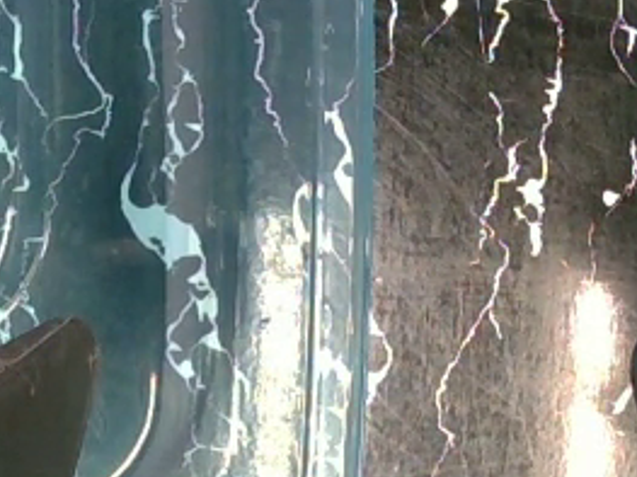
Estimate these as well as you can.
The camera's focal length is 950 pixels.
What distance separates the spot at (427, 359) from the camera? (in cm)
32.3 centimetres.
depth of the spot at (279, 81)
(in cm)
30.5 centimetres.
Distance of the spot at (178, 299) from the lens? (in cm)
30.2 centimetres.
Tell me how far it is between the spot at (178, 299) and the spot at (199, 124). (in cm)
5.5 centimetres.
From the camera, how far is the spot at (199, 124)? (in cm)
30.0 centimetres.
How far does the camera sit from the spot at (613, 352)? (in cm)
33.9 centimetres.
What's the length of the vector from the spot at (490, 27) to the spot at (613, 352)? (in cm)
12.5 centimetres.
